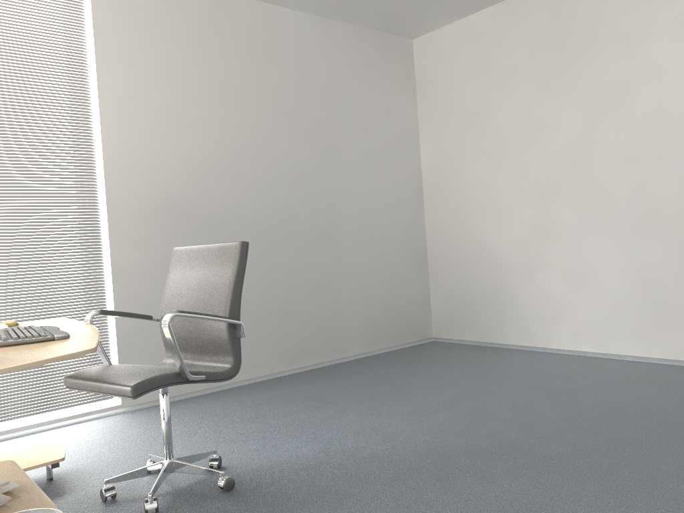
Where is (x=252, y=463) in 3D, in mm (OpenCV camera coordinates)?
(-424, 975, 2795)

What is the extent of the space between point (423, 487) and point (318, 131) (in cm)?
338

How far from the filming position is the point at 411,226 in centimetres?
577

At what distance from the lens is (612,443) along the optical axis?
272 cm

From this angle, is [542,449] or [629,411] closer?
[542,449]

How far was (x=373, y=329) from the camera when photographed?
5393 mm

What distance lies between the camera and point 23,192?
12.0 ft

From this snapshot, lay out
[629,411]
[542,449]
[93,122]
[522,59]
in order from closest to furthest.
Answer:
[542,449] < [629,411] < [93,122] < [522,59]

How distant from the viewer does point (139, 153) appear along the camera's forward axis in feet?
13.3

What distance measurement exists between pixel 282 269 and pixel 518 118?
236 centimetres

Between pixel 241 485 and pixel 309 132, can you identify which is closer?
pixel 241 485

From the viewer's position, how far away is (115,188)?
3939 millimetres

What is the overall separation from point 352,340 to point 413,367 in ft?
2.42

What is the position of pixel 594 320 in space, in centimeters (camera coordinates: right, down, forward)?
(197, 50, 462)

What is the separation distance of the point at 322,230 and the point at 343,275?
44 cm

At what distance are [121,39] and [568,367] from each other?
12.7 feet

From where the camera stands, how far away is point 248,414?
3650 mm

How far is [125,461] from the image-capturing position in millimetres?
2950

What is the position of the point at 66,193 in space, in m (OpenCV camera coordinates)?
(-1.77, -0.41, 3.81)

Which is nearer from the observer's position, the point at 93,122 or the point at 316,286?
the point at 93,122

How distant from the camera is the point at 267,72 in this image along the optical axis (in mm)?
4748

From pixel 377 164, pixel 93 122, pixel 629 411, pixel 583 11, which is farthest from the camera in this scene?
pixel 377 164

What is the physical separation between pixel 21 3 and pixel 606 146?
413 centimetres
